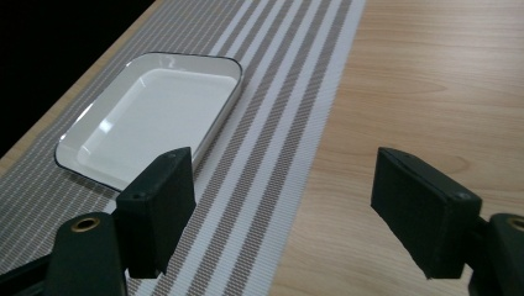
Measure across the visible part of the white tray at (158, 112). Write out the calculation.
Actual size ≈ 15.7 cm
Edge pixels: (101, 181), (214, 57)
Size in pixels = √((214 − 101)² + (181 − 57)²) = 168 px
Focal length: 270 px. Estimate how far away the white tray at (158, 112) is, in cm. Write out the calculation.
Distance from the camera = focal length × actual size / size in pixels = 270 × 15.7 / 168 = 25.2 cm
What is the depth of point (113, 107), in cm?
28.9
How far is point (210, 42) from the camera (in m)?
0.312
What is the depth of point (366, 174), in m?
0.178
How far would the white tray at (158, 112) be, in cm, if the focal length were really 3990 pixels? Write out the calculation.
Distance from the camera = focal length × actual size / size in pixels = 3990 × 15.7 / 168 = 372.9 cm
